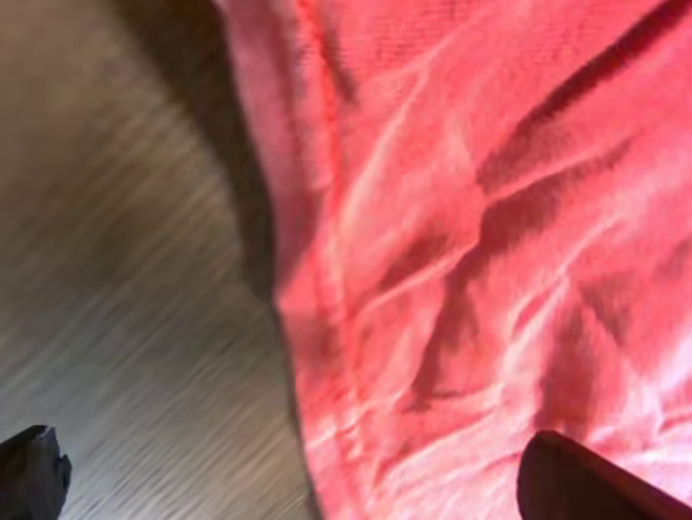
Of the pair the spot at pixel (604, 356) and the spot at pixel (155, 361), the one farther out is the spot at pixel (604, 356).
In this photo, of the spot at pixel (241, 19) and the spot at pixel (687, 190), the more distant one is the spot at pixel (687, 190).
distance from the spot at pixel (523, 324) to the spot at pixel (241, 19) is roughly 9 cm
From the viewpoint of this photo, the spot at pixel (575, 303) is 13 cm away.
